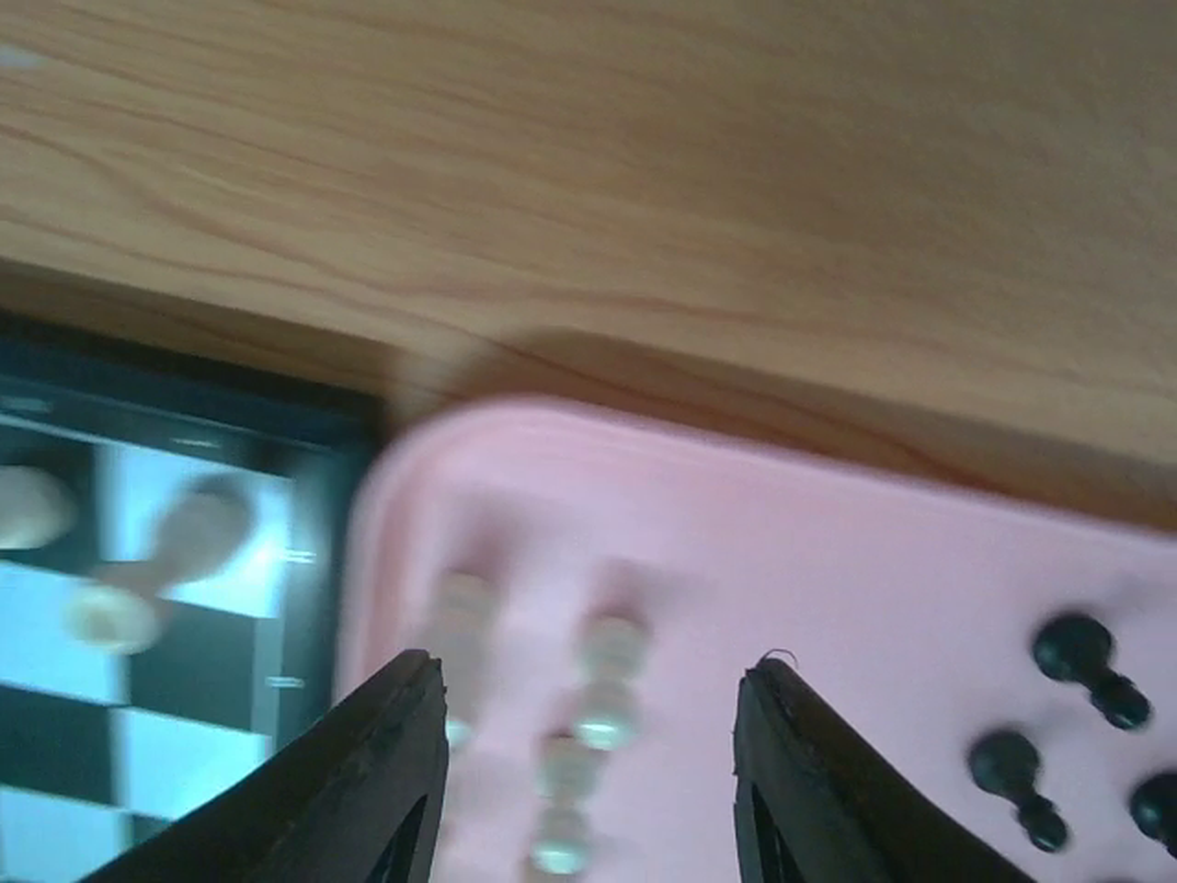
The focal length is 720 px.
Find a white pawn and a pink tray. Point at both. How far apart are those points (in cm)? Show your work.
White pawn: pixel (39, 510), depth ≈ 13.3 cm
Pink tray: pixel (905, 593), depth ≈ 15.2 cm
Difference across the image ≈ 17.1 cm
Depth difference = 15.2 − 13.3 = 1.9 cm
Distance = √(difference across the image² + depth difference²) = √(17.1² + 1.9²) = 17.2 cm
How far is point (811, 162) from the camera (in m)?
0.124
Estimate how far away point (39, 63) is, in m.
0.125
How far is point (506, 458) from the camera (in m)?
0.145
